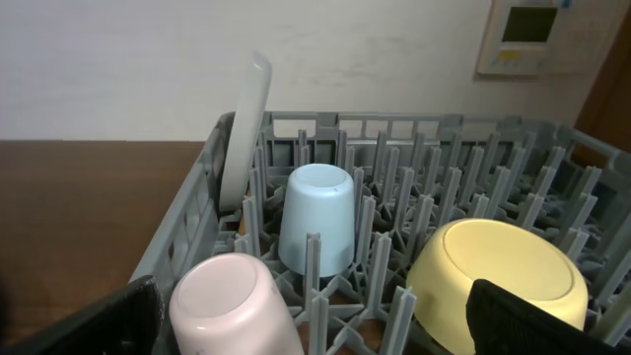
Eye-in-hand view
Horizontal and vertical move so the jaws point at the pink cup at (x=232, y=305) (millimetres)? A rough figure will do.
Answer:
It needs 43 mm left and 62 mm down.
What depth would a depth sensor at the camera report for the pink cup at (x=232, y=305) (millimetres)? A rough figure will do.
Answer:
About 169 mm from the camera.
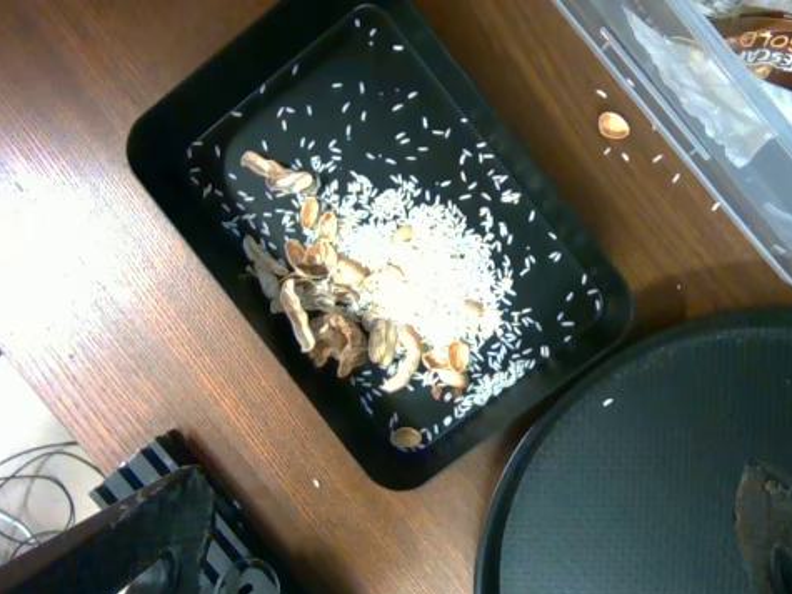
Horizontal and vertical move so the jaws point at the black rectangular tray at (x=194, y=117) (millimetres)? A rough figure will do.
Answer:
It needs 177 mm left and 28 mm up.
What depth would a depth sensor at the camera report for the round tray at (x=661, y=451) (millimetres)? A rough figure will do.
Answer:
About 352 mm from the camera.
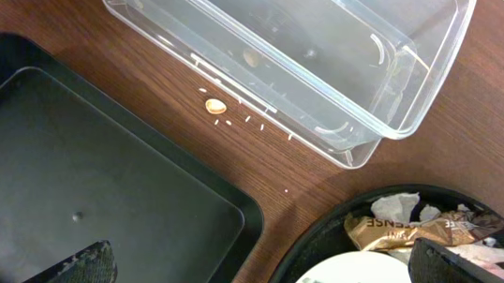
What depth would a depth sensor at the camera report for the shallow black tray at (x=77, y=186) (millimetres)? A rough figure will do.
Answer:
About 263 mm from the camera.
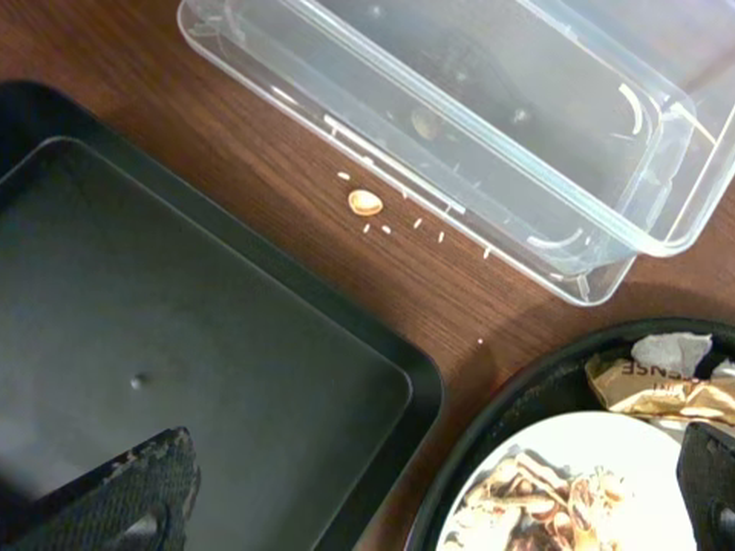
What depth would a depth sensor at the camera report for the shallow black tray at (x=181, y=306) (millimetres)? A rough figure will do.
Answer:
About 273 mm from the camera.
